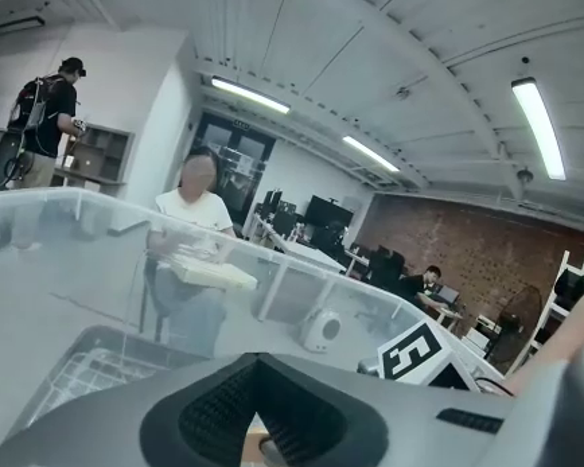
**Question:** How far is the seated person located at (193, 210) from me, looking through this camera? Reply in plain English.
**Answer:** I'd say 0.96 m.

**Question:** Of the two, point (296, 316) and point (277, 147), which is closest to the camera? Reply in plain English.
**Answer:** point (296, 316)

**Question:** Is point (236, 140) at less than 6.6 m from the camera?
**Answer:** Yes.

**Question:** Depth reading at point (222, 277)? Reply in plain English.
**Answer:** Looks like 0.28 m.

